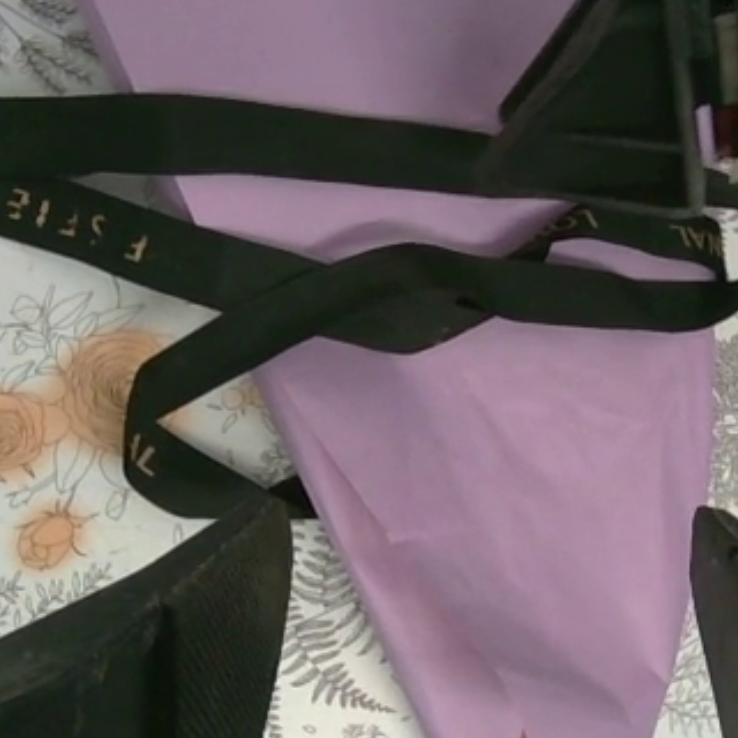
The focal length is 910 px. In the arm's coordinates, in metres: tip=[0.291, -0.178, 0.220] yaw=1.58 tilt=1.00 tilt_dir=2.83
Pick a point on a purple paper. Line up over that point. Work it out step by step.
Purple paper: at (506, 480)
Going straight down, the gripper lands at: (249, 488)
Gap right in the image ≈ 0.087 m
Gap up in the image ≈ 0.002 m
Image right, in the arm's axes = (cos(yaw), sin(yaw)) = (cos(1.58), sin(1.58)) = (-0.009, 1.000)
Image up, in the arm's axes = (-sin(yaw), cos(yaw)) = (-1.000, -0.009)
Move = gap right · image right + gap up · image up = 0.087 · (-0.009, 1.000) + 0.002 · (-1.000, -0.009) = (-0.003, 0.087) m
Goal = tip + move = (0.291, -0.178) + (-0.003, 0.087) = (0.288, -0.091) m
Length of the move = √((-0.003)² + 0.087²) = 0.087 m
Lined up before the move (within 0.02 m)? 0.087 ≥ 0.02, so no
